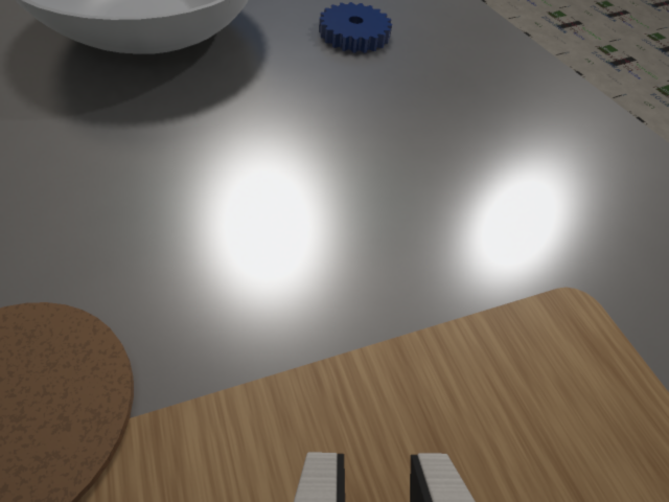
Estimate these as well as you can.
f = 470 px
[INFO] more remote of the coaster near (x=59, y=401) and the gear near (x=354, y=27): the gear
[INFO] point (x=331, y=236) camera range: 9.5 in
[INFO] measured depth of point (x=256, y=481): 6.7 in
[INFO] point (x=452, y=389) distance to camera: 7.7 in
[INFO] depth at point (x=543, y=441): 7.3 in
